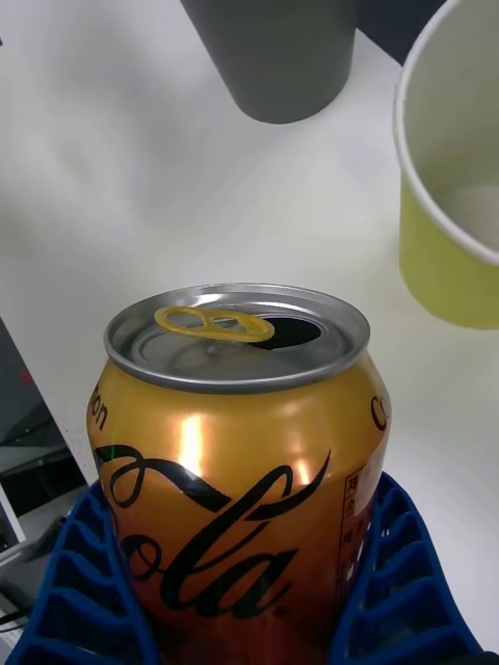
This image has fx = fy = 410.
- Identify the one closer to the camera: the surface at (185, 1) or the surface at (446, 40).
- I'd say the surface at (446, 40).
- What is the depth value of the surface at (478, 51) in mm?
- It's about 267 mm away.
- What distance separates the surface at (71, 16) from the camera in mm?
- The depth is 678 mm.
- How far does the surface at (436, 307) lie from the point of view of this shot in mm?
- Estimated at 416 mm.
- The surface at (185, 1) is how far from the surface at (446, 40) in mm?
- 256 mm
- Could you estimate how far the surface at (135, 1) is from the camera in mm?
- Depth: 651 mm.
